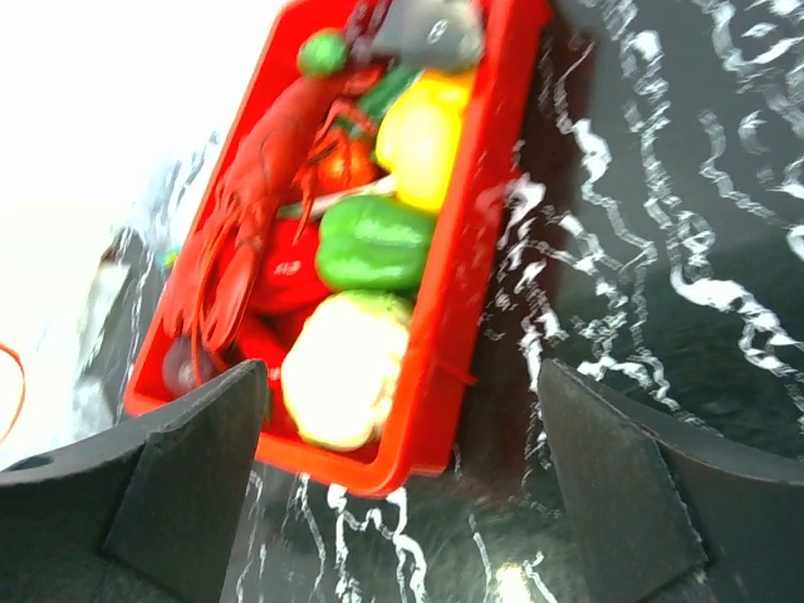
The sideways direction that takes the gripper toward the food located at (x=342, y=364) is left.
In the image, the sideways direction away from the lobster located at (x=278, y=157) for the gripper is right.
The lobster is the target; the vertical direction the food needs to travel in the image is up.
the depth move for the food to reach the lobster, relative to the camera, is farther
